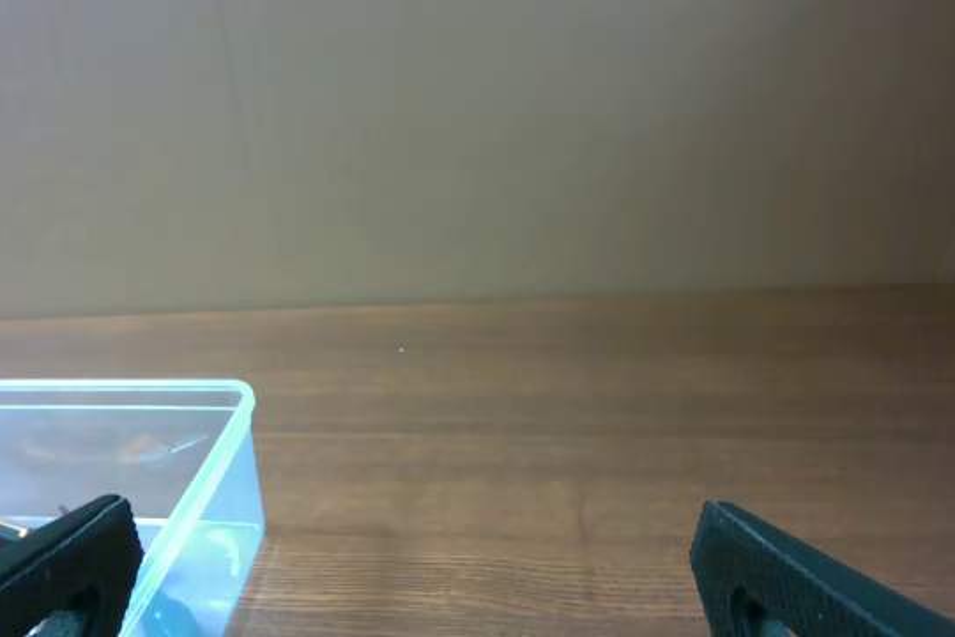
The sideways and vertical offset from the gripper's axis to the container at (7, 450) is 25.0 cm to the left and 14.6 cm down.
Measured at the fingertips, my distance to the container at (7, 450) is 35.6 cm.
